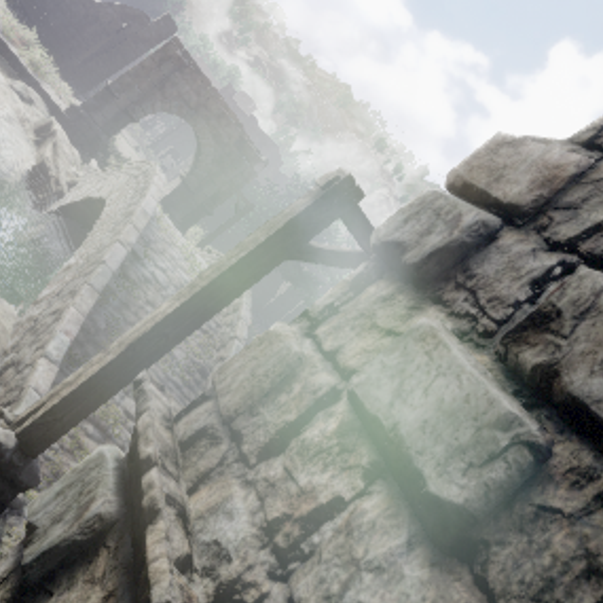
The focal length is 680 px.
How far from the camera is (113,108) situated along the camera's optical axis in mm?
30016

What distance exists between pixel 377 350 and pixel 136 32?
40.4 metres

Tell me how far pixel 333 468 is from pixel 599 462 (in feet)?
3.80

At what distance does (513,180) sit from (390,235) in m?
0.79

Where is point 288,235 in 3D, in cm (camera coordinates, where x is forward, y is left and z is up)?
(601, 10, 61)

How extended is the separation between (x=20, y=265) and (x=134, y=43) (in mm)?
23380

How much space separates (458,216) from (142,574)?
91.2 inches

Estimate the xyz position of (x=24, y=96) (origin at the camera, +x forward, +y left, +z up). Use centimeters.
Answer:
(2697, 1118, 839)

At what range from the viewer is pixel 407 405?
3.00 meters

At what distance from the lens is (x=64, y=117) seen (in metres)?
28.9

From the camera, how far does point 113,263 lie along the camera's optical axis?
45.1ft

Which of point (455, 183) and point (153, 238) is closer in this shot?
point (455, 183)

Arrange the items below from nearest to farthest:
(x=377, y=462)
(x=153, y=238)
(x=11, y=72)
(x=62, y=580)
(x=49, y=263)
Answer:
(x=377, y=462)
(x=62, y=580)
(x=153, y=238)
(x=49, y=263)
(x=11, y=72)

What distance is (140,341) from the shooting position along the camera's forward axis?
19.7 feet

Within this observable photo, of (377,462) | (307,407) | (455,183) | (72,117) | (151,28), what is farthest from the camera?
(151,28)

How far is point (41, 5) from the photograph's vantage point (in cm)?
3719

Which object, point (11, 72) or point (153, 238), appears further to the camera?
point (11, 72)

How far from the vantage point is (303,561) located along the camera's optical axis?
9.41 ft

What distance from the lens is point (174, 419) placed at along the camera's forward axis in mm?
4224

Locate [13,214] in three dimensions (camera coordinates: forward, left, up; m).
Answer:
(21.50, 8.90, 2.84)

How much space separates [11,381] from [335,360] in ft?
29.7

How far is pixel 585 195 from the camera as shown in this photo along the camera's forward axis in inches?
132

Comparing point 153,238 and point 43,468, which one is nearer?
point 43,468
